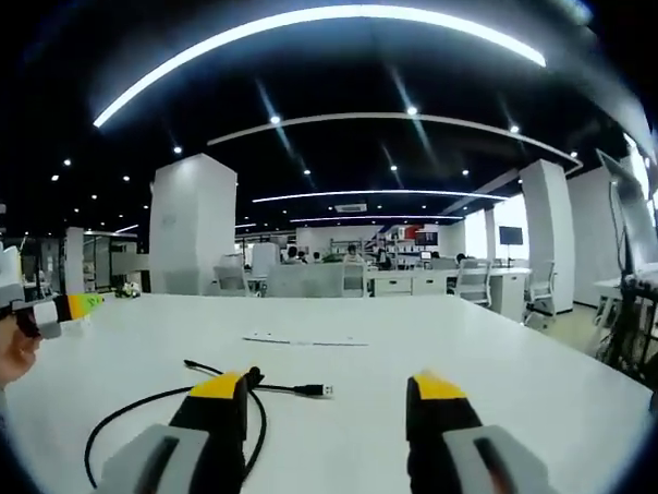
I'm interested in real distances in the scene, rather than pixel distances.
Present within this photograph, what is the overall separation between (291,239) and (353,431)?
5366 mm

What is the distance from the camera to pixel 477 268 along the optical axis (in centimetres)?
220.2

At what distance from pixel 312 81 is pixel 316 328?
8.946ft

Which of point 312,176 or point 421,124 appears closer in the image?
point 421,124

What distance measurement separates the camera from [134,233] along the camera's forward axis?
4919 mm

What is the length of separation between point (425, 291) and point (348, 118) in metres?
2.24

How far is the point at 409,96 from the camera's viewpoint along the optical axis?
238.5 cm

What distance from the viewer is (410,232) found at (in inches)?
206.75

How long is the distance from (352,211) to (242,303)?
4594 mm

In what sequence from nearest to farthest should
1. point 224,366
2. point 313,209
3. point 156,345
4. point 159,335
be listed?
point 224,366, point 156,345, point 159,335, point 313,209

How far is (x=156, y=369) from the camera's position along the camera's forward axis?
28.7 cm

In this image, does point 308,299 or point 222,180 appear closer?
point 308,299

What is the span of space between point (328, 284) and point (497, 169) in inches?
195.05

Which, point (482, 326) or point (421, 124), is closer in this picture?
point (482, 326)

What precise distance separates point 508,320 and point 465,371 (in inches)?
14.62

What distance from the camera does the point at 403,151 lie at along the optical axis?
382.6 centimetres

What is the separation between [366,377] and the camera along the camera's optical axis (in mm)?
318

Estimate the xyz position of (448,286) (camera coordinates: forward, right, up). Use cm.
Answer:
(238.7, 139.0, -43.0)

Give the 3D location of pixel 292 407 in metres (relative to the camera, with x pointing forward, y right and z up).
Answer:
(0.241, -0.047, -0.205)

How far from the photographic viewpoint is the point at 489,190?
4668 mm

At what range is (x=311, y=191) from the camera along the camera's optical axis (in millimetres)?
5364

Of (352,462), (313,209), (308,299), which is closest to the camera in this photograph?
(352,462)

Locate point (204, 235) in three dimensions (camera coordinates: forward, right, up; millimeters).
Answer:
(2822, -1704, 195)
